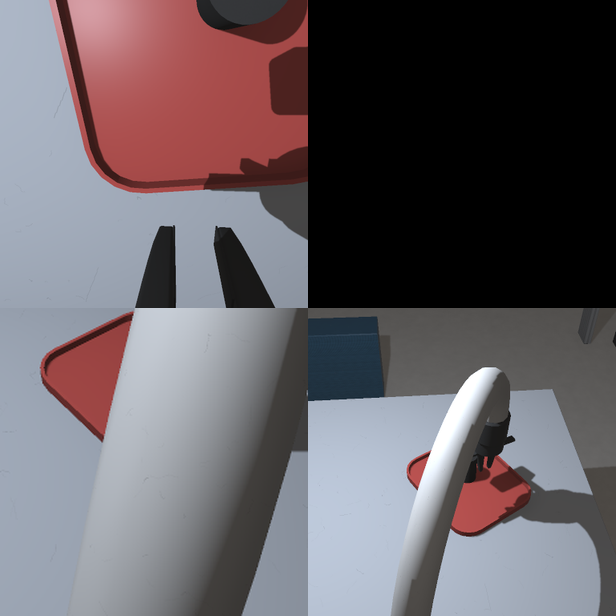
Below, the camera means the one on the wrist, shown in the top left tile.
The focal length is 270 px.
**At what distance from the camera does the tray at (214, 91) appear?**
20.9 cm

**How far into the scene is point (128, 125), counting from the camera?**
22.8 cm

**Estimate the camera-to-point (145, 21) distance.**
19.5 cm

